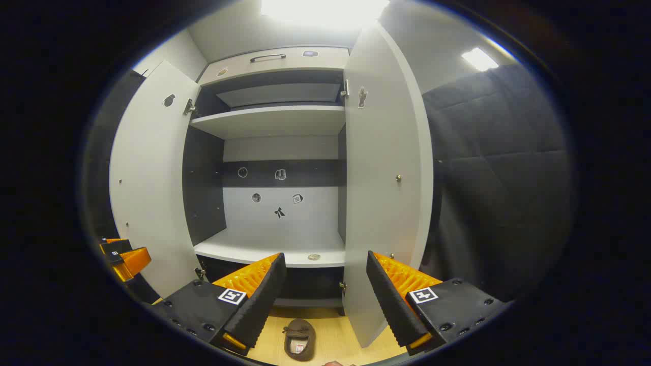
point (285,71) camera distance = 0.352 m
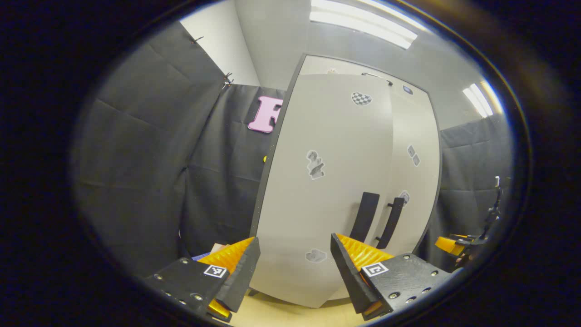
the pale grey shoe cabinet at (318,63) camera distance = 0.380 m
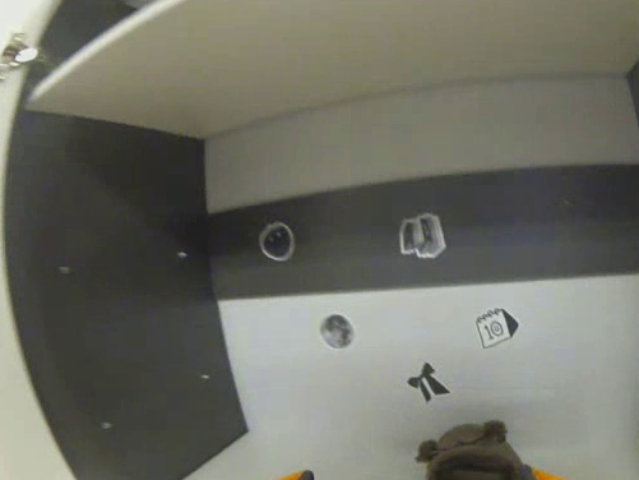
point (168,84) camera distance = 0.323 m
